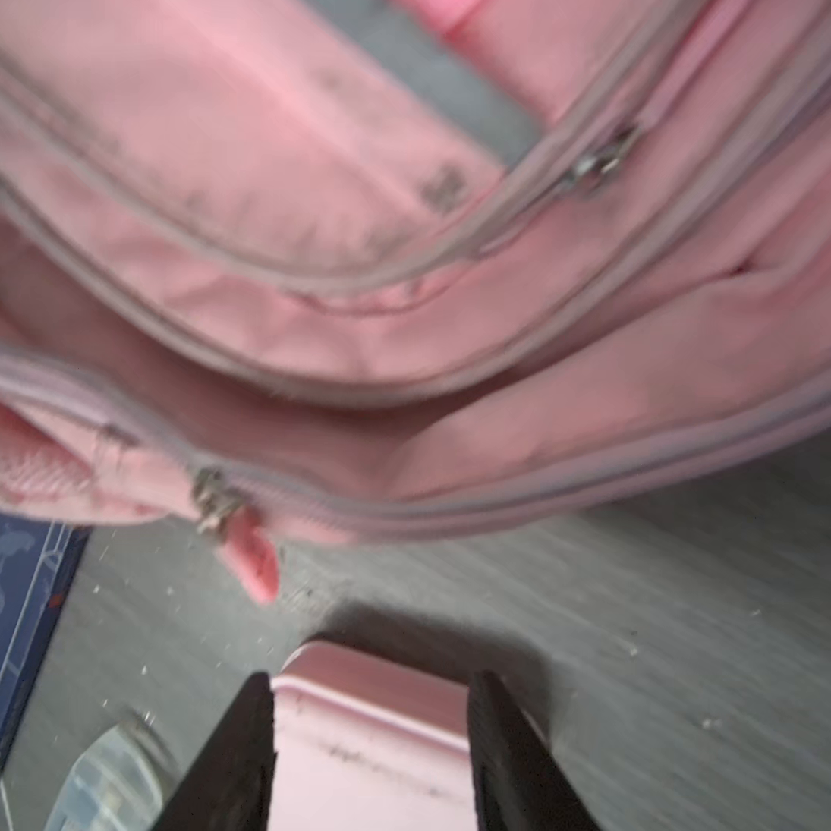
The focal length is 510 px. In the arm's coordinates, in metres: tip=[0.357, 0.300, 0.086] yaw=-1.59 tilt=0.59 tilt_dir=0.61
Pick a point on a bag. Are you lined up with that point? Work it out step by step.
Bag: at (354, 241)
Spot straight below the gripper: (452, 576)
Offset right in the image ≈ -0.010 m
Offset up in the image ≈ 0.084 m
Image right, in the arm's axes = (cos(yaw), sin(yaw)) = (cos(-1.59), sin(-1.59)) = (-0.019, -1.000)
Image up, in the arm's axes = (-sin(yaw), cos(yaw)) = (1.000, -0.019)
Move = offset right × image right + offset up × image up = -0.010 × (-0.019, -1.000) + 0.084 × (1.000, -0.019) = (0.084, 0.008) m
New position = tip + move = (0.357, 0.300) + (0.084, 0.008) = (0.441, 0.308) m
Distance to move = √(0.084² + 0.008²) = 0.084 m
Lined up (within 0.02 m)? 0.084 ≥ 0.02, so no
